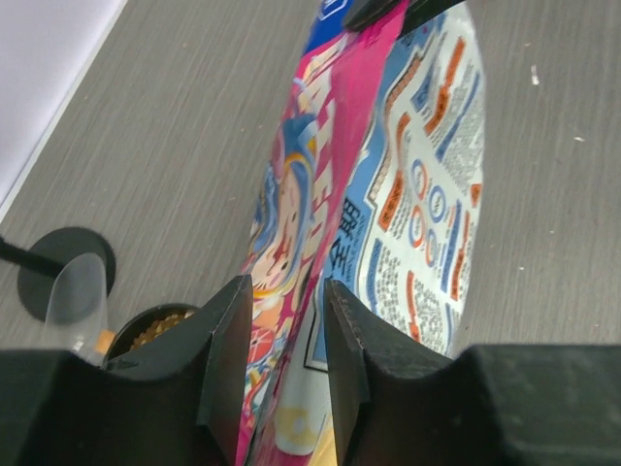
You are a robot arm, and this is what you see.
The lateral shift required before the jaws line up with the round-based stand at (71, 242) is 24.3cm left.
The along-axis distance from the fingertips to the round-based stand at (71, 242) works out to 21.1cm.
